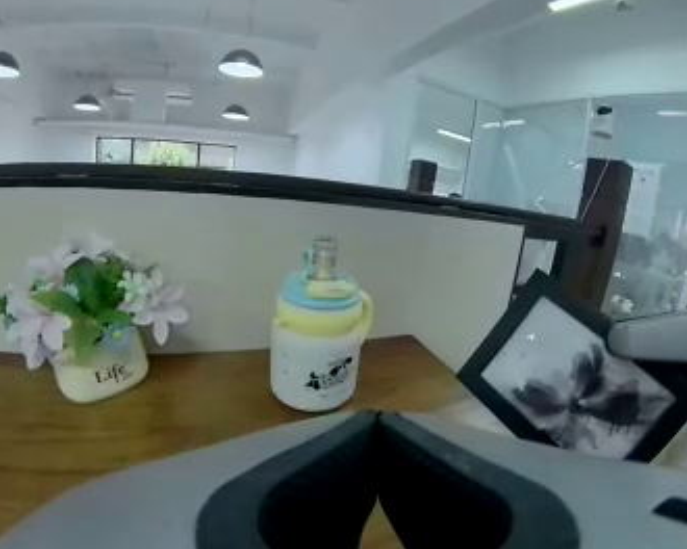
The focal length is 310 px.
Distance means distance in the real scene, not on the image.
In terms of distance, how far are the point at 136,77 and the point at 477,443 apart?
20.984 ft

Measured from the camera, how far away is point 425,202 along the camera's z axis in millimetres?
590

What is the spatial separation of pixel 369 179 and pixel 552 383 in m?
3.26

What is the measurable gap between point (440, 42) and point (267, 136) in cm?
371.4

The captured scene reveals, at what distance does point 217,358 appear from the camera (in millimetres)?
476

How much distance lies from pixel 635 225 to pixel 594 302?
6.653ft

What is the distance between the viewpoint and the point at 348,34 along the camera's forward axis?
3.20m

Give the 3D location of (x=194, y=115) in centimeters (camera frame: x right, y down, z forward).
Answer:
(-258.8, -269.5, 479.0)

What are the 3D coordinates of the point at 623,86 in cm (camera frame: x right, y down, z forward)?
(259.0, -176.0, 198.8)

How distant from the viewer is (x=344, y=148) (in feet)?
12.15

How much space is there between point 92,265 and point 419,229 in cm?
51.0

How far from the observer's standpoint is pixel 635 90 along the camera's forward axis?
6.195 feet

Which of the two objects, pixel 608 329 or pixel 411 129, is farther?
pixel 411 129

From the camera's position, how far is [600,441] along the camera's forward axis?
17.0 cm

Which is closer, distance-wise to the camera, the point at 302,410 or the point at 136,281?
the point at 136,281

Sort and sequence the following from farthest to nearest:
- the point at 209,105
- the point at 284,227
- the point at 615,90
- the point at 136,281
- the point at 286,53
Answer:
the point at 209,105 > the point at 286,53 > the point at 615,90 > the point at 284,227 > the point at 136,281

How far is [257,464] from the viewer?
7.3 centimetres

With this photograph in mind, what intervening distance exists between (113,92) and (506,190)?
636.1cm

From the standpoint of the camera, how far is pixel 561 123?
2768 millimetres

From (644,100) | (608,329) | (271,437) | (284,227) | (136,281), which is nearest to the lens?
(271,437)

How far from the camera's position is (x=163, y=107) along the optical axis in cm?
459.3

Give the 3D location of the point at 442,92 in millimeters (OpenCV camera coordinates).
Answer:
(1153, -2175, 3282)

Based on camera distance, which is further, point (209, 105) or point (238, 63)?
point (209, 105)
